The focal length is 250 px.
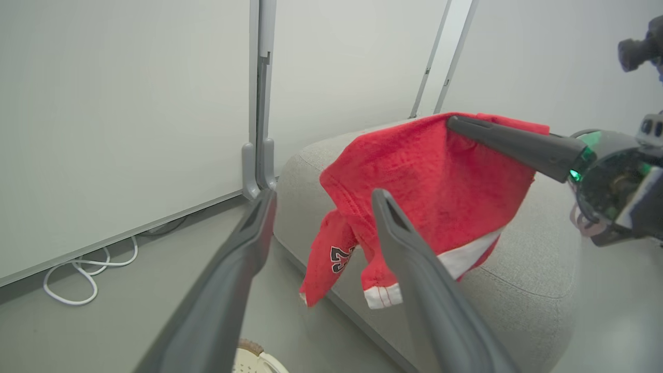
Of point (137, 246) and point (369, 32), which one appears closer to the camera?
point (137, 246)

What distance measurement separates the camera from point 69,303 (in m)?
0.52

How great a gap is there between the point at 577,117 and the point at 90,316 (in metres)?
1.75

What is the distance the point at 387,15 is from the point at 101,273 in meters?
1.24

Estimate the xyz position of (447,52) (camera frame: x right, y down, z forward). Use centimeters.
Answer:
(62.8, -69.8, 137.0)

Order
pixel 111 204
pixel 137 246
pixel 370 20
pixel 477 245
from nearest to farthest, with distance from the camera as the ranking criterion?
pixel 477 245 → pixel 111 204 → pixel 137 246 → pixel 370 20

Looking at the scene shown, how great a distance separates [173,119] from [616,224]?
2.380ft

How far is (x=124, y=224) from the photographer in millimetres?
607

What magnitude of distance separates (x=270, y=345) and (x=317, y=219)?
11.45 inches

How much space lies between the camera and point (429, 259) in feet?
0.23

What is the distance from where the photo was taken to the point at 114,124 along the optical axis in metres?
0.51

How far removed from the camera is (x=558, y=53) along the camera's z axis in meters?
1.02

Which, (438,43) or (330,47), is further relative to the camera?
(438,43)

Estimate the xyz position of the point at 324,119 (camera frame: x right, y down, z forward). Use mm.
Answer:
(-32, -238, 1010)

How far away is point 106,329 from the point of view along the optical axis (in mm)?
490

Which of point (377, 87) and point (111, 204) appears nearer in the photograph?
point (111, 204)

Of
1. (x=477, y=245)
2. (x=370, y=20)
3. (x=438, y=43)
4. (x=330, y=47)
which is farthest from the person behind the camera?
(x=438, y=43)

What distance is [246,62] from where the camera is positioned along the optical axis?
26.35 inches

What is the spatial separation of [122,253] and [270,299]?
419 millimetres

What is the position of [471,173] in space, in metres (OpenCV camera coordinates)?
(0.102, -0.005, 0.185)

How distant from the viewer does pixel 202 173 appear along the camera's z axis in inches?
28.05

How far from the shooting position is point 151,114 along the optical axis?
0.55 m

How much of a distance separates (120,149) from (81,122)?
88mm
